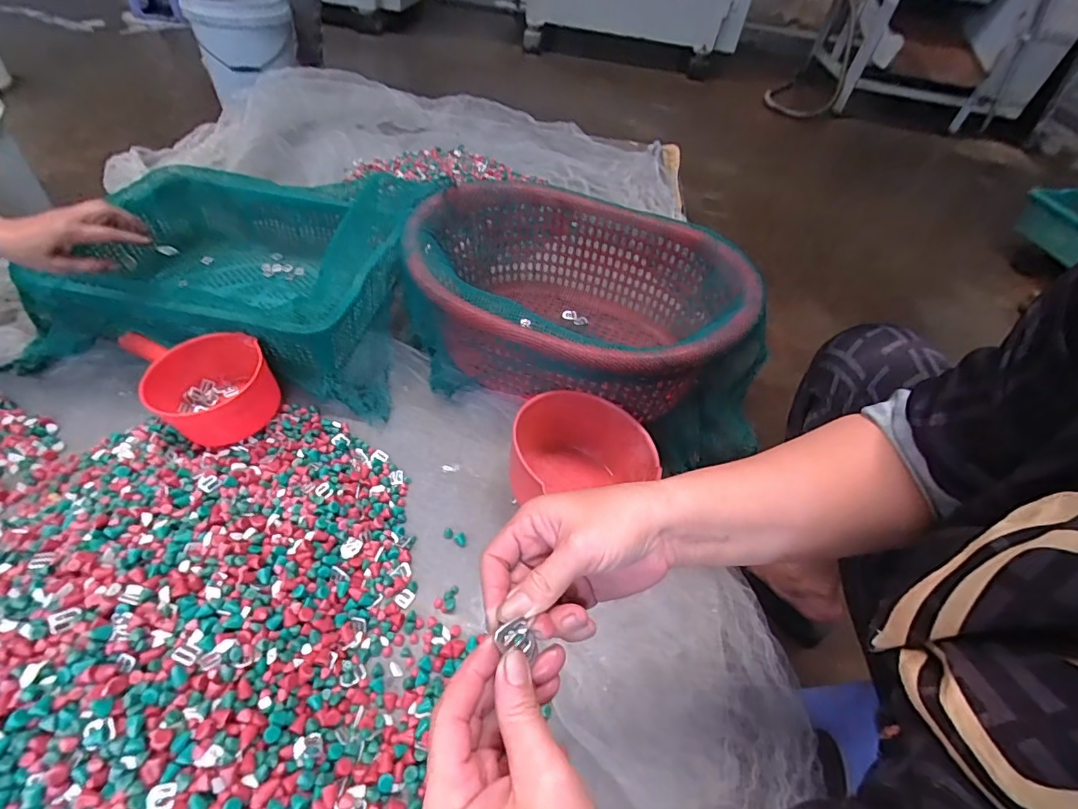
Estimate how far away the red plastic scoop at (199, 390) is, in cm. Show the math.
Opposite edges: (138, 389), (280, 389)
True span: about 20.0 cm
Span in pixels = 280 - 138 = 142 px
Focal length: about 490 px
Depth = focal length * true span / span in pixels = 490 * 20.0 / 142 = 69.0 cm
